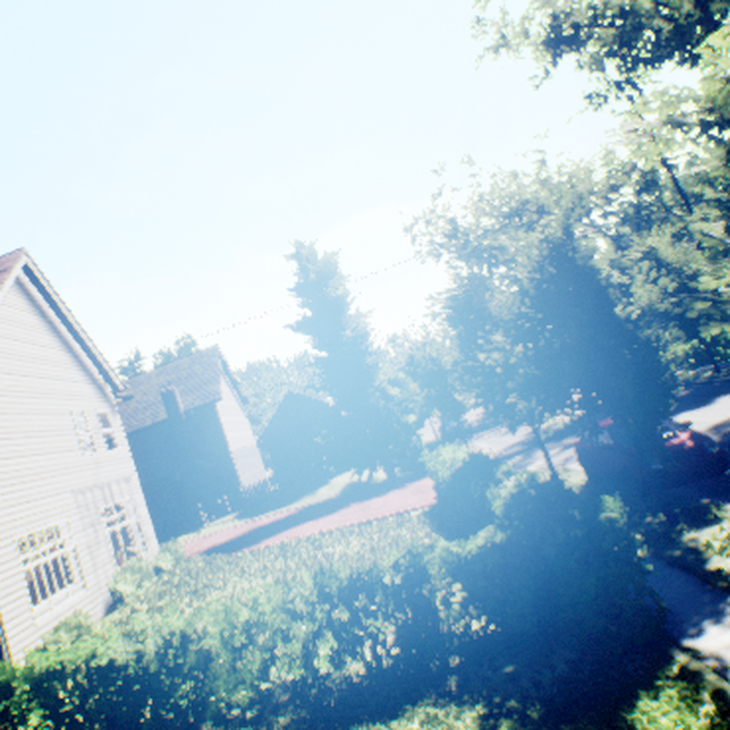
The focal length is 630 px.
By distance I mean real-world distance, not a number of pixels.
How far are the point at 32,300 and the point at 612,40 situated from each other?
24987mm

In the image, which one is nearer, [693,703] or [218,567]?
[693,703]

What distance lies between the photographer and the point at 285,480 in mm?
38505

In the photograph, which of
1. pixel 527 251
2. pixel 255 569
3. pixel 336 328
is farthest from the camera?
pixel 336 328

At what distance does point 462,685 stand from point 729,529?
18.7 ft

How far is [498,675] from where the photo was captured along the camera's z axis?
915 cm

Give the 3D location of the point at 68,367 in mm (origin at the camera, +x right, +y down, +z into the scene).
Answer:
(-10107, 38, 20714)

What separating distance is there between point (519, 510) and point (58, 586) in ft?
67.6

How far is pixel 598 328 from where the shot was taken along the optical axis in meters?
12.6

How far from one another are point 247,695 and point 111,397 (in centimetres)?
1672

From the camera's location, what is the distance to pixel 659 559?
453 inches

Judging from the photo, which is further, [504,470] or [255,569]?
[255,569]

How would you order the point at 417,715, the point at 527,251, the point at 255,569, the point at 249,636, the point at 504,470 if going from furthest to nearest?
1. the point at 255,569
2. the point at 504,470
3. the point at 527,251
4. the point at 249,636
5. the point at 417,715

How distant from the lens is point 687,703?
24.2 ft

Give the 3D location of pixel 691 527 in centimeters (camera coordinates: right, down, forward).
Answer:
(576, 280, 1229)

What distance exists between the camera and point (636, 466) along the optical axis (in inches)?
595

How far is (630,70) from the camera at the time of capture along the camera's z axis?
25481 millimetres

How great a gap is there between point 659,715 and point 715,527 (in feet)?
18.4

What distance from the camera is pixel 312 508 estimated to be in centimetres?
3254

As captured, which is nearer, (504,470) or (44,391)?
(504,470)

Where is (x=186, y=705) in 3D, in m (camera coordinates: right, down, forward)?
(-2.68, 4.94, 9.75)

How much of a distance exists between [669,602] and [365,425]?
24.7 m

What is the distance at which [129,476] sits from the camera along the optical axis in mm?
22948
